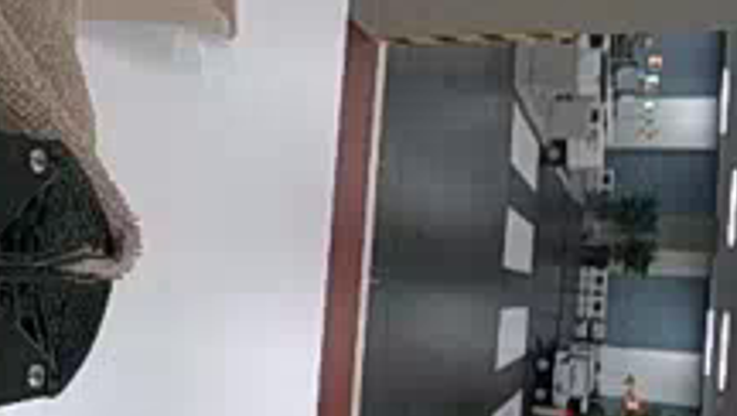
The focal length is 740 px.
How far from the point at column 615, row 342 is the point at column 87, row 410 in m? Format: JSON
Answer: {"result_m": 14.3}
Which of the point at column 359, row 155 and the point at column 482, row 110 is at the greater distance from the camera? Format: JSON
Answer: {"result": "point at column 482, row 110"}
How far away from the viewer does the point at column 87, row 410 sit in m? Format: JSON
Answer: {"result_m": 0.4}
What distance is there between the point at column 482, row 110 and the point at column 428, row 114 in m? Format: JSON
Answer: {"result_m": 1.4}
